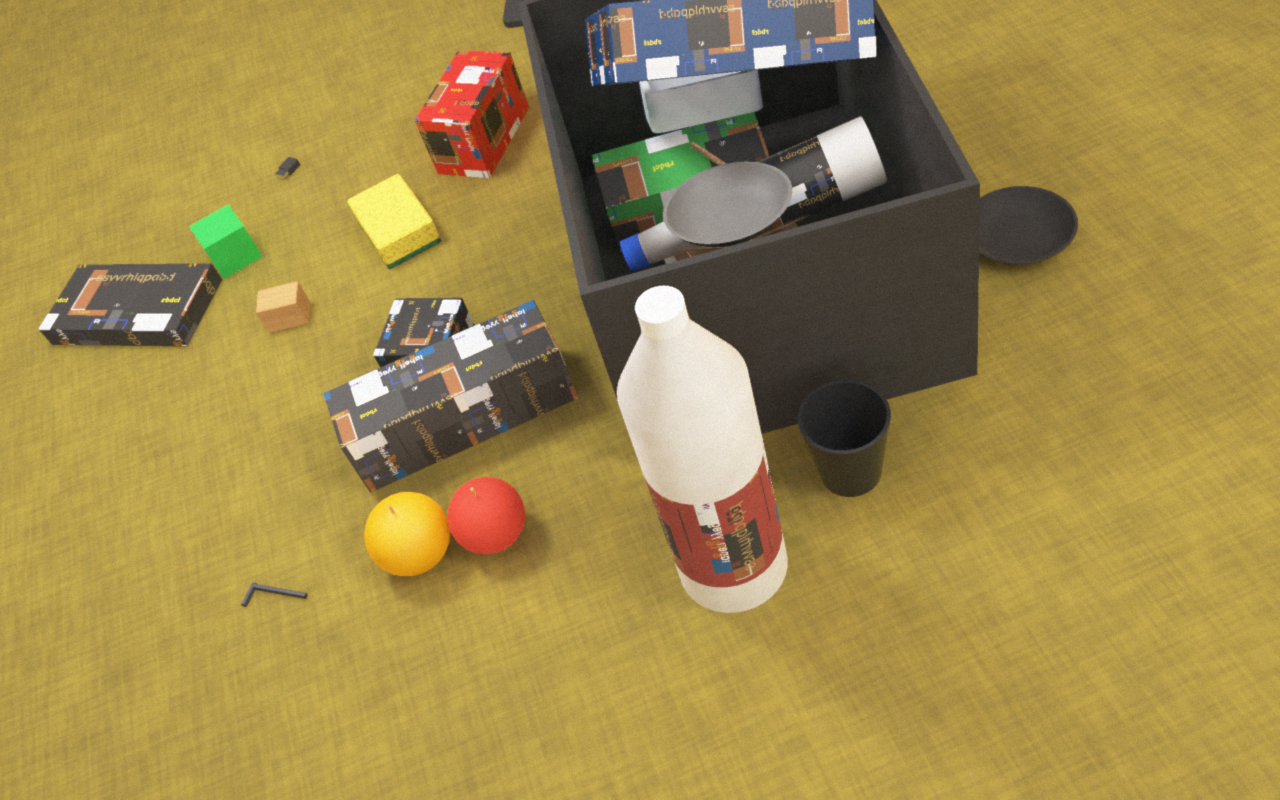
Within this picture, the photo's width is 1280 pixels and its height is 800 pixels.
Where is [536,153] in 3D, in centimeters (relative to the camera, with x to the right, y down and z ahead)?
(-11.5, -27.4, 136.1)

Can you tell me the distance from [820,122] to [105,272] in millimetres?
792

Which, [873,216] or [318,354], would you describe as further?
[318,354]

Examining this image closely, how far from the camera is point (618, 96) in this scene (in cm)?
124.5

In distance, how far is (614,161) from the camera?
117.2 centimetres

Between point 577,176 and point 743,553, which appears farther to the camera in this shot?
point 577,176

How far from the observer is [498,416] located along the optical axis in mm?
1103

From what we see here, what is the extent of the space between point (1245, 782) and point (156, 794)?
0.796 meters

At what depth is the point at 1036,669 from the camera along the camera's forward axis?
0.881 metres

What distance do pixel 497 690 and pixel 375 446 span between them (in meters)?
0.248

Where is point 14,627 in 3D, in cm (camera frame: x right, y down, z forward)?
(-56.0, 20.4, 109.7)

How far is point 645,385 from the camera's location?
2.545 feet

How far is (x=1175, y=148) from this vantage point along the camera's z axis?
3.834 ft

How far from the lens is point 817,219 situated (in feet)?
3.949

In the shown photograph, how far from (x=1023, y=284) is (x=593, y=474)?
16.64 inches

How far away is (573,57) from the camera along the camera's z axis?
3.942ft
